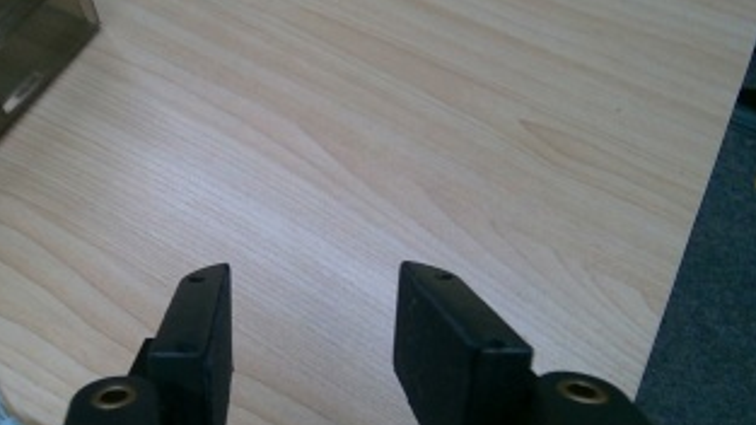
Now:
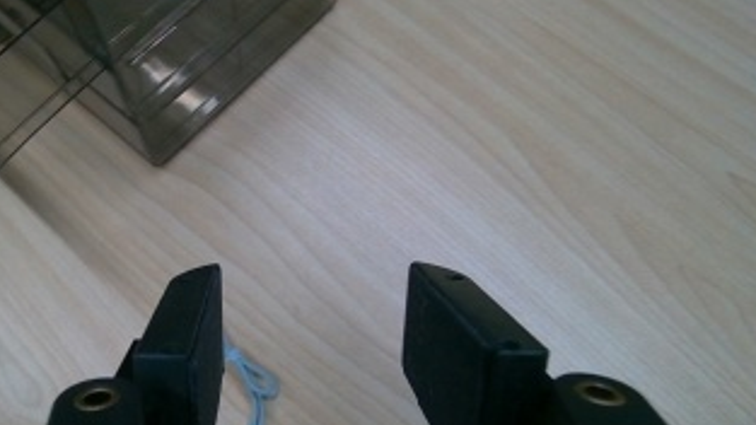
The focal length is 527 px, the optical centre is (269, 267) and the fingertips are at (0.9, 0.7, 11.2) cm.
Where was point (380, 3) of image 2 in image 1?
[148, 17]
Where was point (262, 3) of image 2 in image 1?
out of view
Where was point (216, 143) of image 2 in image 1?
out of view
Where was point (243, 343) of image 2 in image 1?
[26, 408]
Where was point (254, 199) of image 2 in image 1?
[29, 243]
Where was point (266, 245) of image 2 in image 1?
[46, 291]
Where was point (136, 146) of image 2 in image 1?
out of view
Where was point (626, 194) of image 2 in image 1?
[426, 159]
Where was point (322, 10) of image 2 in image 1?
[87, 34]
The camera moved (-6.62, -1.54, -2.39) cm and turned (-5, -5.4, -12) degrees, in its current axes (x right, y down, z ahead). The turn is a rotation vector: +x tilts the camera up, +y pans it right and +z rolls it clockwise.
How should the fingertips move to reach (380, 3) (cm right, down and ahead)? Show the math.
Match in image 1: (148, 17)
Lens distortion: small
Without the rotation = (148, 17) rotated by (5, 5.4, 12) degrees = (255, -54)
Parallax in x = 255 − 380 = -125 px
Pixels from centre = 255 − 269 = -14 px
Depth = (focal length × move right − pixels from centre × move ahead) / parallax = (527 × (-6.62) − (-14) × (-2.39)) / (-125) = (-3488.74 − 33.46) / (-125) = -3522.2 / (-125) = 28.2 cm
Right of the camera = (x − centre x) × depth / focal length = (380 − 269) × 28.2 / 527 = 5.9 cm
Down from the camera = (y − centre y) × depth / focal length = (3 − 267) × 28.2 / 527 = -14.1 cm
Offset = (right, down, depth) − fingertips = (5.9, -14.1, 28.2) − (0.9, 0.7, 11.2) = (5.0, -14.8, 17.0) cm
Between the fingers? no
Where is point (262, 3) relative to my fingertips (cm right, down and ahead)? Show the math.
Match in image 1: out of view, so can't triangulate
Estimated depth ≈ 22.5 cm
Right of the camera = (x − centre x) × depth / focal length = (262 − 269) × 22.5 / 527 = -0.3 cm
Down from the camera = (y − centre y) × depth / focal length = (3 − 267) × 22.5 / 527 = -11.3 cm
Offset = (right, down, depth) − fingertips = (-0.3, -11.3, 22.5) − (0.9, 0.7, 11.2) = (-1.2, -12.0, 11.3) cm
Between the fingers? no
